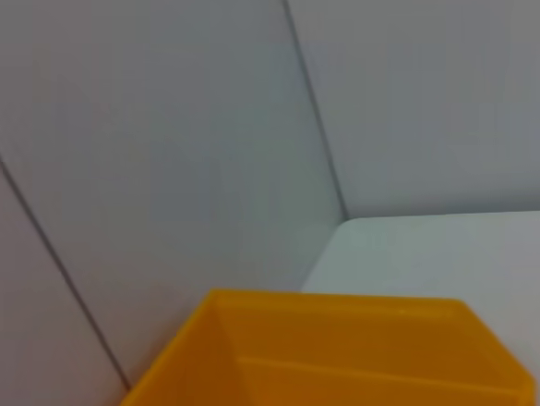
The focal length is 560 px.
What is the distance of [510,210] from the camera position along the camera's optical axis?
2.117 ft

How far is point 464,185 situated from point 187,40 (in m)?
0.37

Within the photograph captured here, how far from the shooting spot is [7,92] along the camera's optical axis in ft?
1.01

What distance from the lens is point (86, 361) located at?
34.0 centimetres

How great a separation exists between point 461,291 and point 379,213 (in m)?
0.20

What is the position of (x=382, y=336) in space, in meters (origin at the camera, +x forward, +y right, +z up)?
(0.361, 0.072, -0.085)

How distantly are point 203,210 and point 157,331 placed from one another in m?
0.11

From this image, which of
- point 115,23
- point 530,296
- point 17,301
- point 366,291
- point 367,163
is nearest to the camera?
point 17,301

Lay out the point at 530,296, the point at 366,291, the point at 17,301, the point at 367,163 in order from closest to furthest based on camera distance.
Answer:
the point at 17,301 → the point at 530,296 → the point at 366,291 → the point at 367,163

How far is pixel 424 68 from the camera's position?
602mm

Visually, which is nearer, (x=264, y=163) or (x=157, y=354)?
(x=157, y=354)

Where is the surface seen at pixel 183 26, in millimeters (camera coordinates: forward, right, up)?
(450, -69, 140)

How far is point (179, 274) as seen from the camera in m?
0.42

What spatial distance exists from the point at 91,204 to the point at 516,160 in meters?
0.47

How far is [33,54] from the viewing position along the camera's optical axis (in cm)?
32.4

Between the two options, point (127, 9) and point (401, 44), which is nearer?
point (127, 9)

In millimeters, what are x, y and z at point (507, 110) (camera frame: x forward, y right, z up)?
(595, 247, 96)

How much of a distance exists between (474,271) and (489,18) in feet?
0.80

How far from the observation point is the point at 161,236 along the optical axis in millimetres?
408

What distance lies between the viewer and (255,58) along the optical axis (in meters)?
0.55

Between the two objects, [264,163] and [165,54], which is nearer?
[165,54]

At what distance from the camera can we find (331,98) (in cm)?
65.7

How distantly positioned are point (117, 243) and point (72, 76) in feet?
0.36
